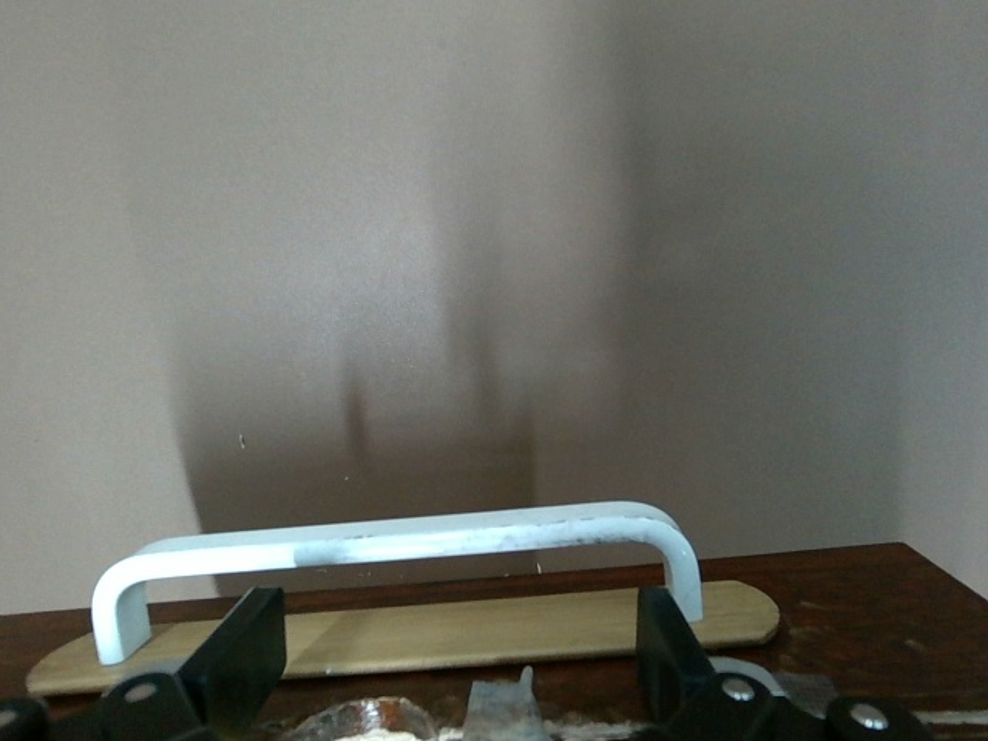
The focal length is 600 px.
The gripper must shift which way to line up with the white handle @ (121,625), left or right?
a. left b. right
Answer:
a
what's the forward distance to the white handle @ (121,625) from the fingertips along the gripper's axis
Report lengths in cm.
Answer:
1.4 cm
